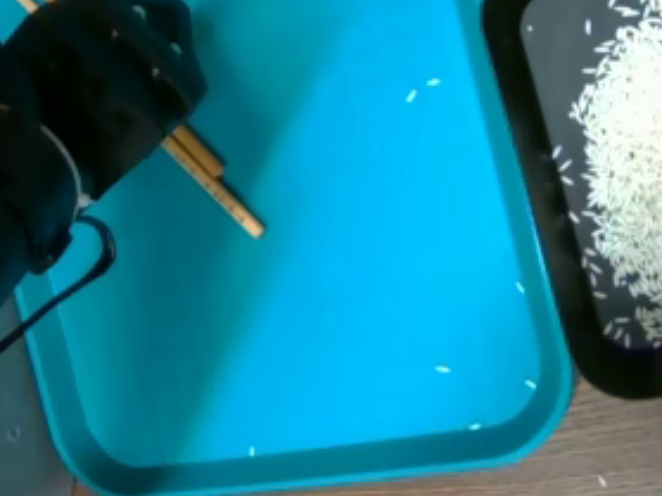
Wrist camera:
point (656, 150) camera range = 322 millimetres
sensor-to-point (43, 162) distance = 266 millimetres
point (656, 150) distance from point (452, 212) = 94 millimetres
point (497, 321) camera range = 361 millimetres
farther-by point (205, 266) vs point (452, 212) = 56 millimetres
